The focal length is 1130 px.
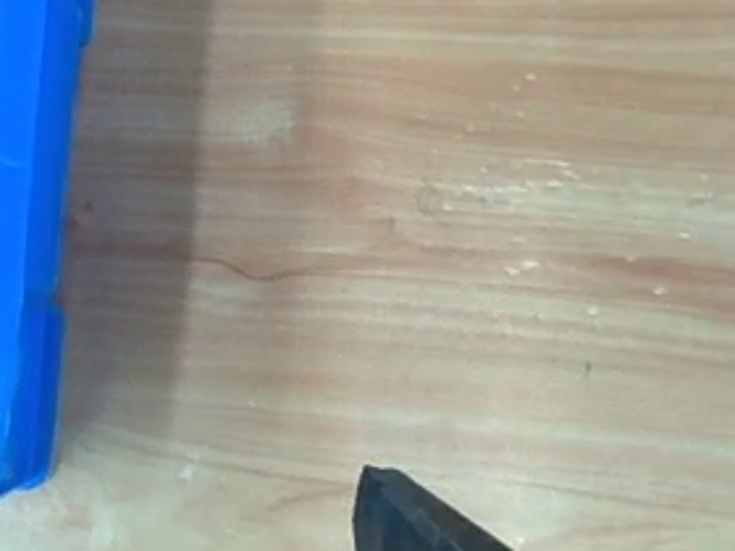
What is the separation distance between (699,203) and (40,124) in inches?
7.45

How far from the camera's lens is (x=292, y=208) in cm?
34.0

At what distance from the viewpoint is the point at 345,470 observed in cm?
33.5

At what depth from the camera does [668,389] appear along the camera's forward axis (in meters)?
0.342

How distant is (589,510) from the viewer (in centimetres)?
33.9

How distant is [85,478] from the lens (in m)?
0.331

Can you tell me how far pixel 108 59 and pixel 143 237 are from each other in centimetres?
5.6

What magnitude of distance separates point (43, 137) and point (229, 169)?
0.081 metres

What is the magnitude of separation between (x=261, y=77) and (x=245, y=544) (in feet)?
0.458

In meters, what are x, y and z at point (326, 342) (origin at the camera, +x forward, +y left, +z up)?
(0.338, 0.013, -0.020)

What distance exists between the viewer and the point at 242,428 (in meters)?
0.334

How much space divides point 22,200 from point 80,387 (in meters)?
0.095

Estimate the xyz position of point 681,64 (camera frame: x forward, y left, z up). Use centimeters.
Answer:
(34.9, -8.6, 5.9)

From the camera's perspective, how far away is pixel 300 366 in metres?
0.337

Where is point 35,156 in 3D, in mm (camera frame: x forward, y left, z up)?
(256, 77, 28)

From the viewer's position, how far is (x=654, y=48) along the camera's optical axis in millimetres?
348

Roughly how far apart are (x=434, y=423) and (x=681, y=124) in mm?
110

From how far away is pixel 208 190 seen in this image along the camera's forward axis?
339 mm
